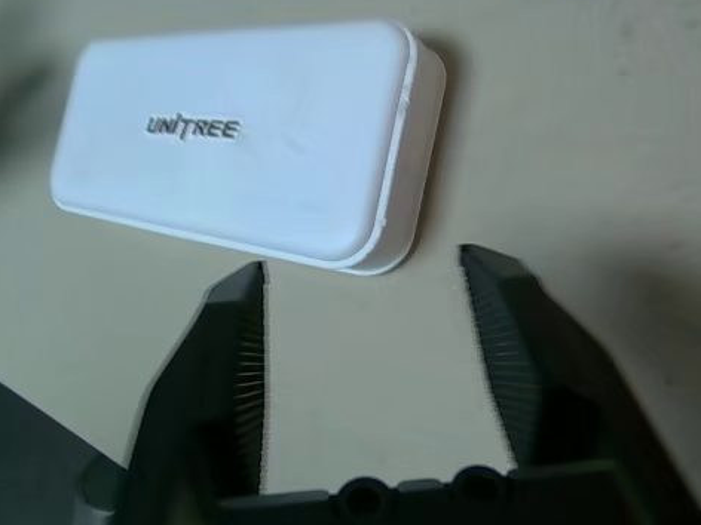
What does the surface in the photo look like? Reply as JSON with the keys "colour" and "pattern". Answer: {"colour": "light greyish beige", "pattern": "plain"}
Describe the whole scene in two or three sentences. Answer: A white, rounded rectangular case with the word UNITREE on it lies on a plain, light-coloured surface. Two dark gripper fingers with ridged inner faces reach in from the bottom of the view. A dark object is partly visible in the lower left corner.
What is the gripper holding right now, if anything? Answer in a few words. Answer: Nothing, it's open and empty.
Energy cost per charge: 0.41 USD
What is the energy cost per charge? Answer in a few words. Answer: 0.41 USD
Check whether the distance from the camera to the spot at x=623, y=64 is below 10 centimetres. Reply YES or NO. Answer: NO.
